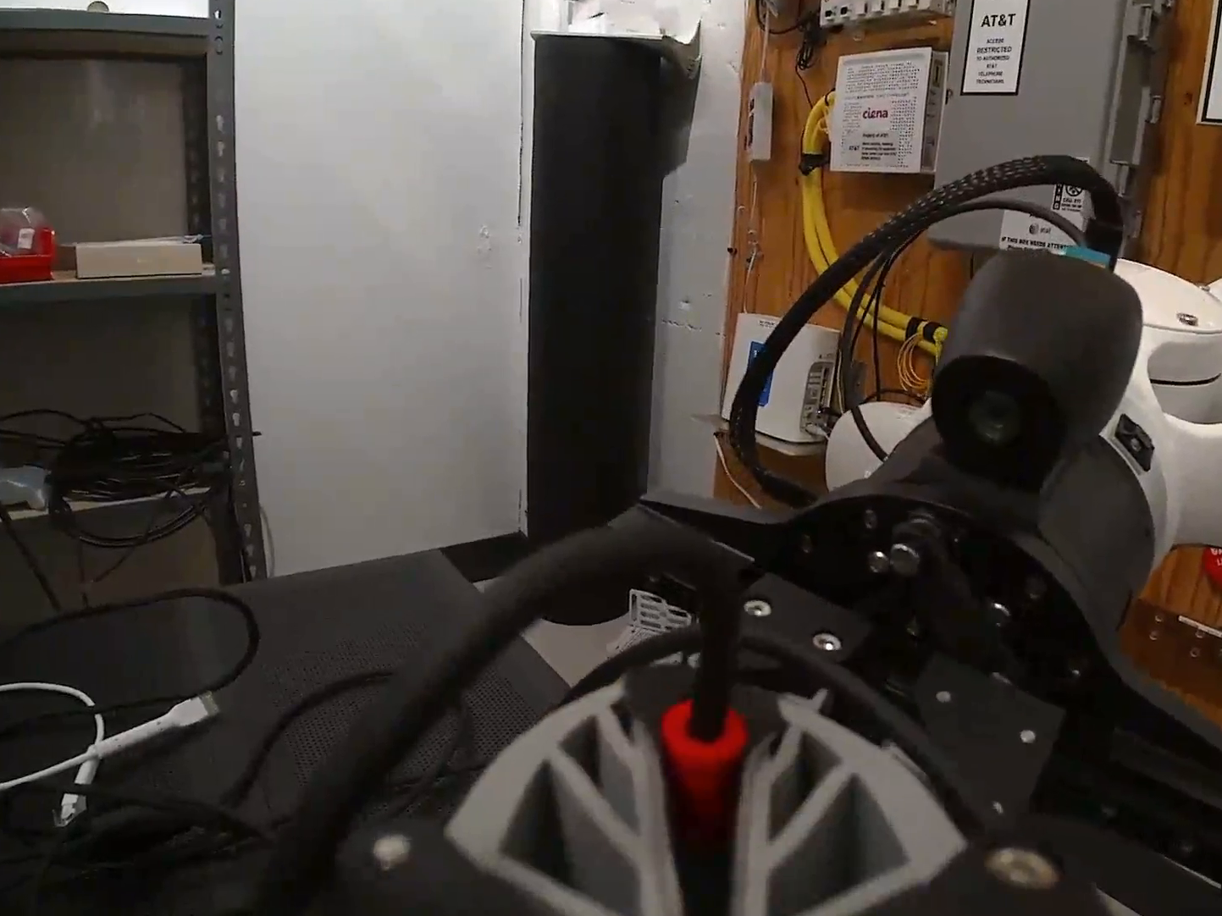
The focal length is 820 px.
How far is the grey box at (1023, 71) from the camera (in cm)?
94.9
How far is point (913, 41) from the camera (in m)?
1.123
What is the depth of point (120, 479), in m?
1.233
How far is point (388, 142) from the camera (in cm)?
157.7
